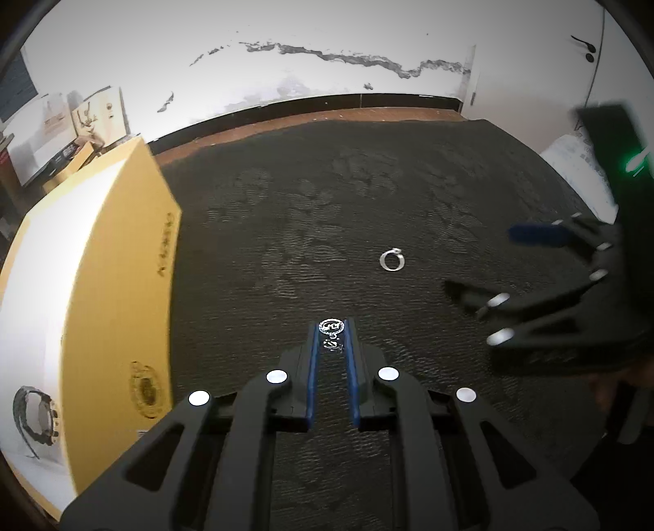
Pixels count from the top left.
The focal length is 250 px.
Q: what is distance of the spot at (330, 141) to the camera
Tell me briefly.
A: Estimated at 32.4 cm.
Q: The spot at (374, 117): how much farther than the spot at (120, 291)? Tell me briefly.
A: My estimate is 118.7 cm.
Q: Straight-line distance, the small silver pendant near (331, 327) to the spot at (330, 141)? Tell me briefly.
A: My estimate is 28.5 cm.
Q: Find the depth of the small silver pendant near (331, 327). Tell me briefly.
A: 12.6 cm or so.
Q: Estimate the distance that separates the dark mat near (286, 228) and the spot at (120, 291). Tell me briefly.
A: About 15.6 cm apart.
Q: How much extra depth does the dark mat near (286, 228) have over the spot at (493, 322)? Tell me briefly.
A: The dark mat near (286, 228) is 5.7 cm farther back.
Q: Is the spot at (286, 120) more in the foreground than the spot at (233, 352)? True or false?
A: false
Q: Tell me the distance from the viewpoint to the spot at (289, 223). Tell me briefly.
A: 23.6 cm from the camera.
